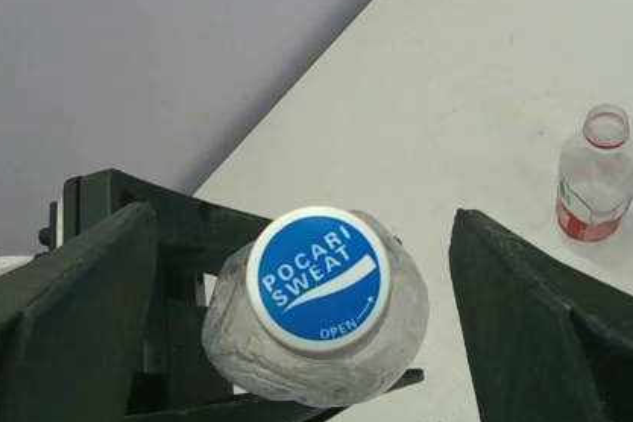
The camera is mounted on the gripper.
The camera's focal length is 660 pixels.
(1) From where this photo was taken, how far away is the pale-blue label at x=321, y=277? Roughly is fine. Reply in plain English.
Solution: Estimated at 139 millimeters.
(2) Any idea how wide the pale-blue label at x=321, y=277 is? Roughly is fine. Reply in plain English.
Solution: Something like 26 millimeters.
